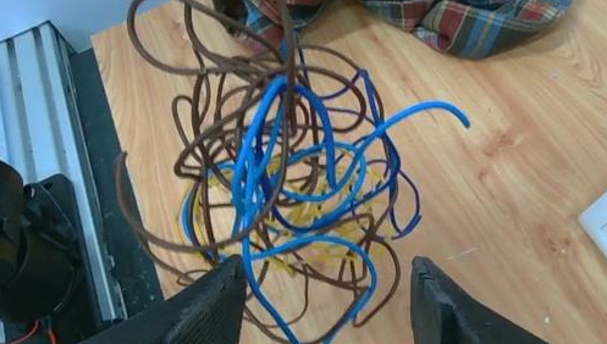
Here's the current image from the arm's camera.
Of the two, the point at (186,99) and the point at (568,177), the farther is the point at (186,99).
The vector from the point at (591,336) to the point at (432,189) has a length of 15 cm.
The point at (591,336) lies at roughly 31 cm from the camera.
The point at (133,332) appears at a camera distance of 9 cm.
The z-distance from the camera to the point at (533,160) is 39 cm.
